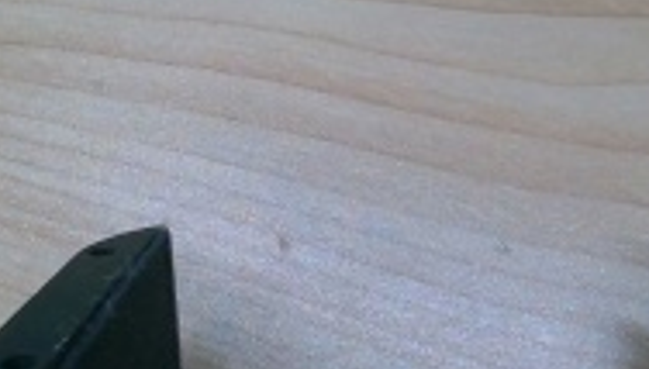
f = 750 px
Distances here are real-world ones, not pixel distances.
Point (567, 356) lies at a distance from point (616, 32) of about 77 millimetres.
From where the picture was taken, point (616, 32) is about 168 millimetres away.
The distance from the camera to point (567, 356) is 134 millimetres.
